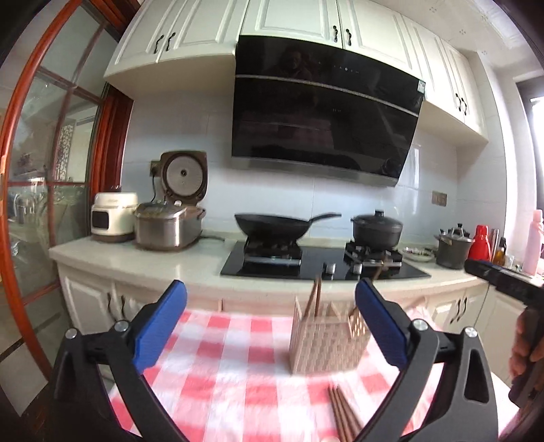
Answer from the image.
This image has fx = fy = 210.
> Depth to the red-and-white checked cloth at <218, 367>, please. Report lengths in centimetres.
Depth: 33.9 cm.
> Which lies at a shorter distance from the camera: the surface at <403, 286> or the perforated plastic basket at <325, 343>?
Going with the perforated plastic basket at <325, 343>.
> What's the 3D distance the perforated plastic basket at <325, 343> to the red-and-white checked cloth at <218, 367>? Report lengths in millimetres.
Best guess: 216 mm.
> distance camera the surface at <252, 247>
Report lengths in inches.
It's roughly 29.8 in from the lens.
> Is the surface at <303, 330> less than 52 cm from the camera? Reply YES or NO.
YES
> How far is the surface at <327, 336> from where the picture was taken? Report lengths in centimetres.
The depth is 31.8 cm.
